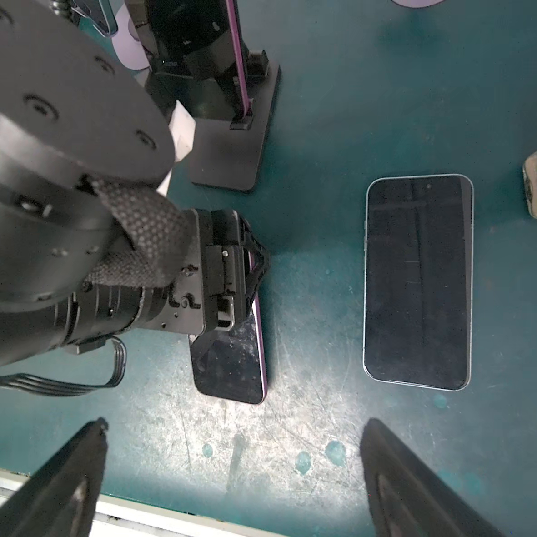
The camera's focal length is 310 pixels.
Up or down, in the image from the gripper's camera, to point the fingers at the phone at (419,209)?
Up.
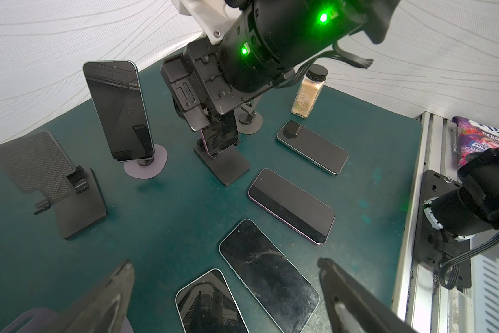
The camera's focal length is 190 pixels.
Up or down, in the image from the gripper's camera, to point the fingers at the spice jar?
Up.
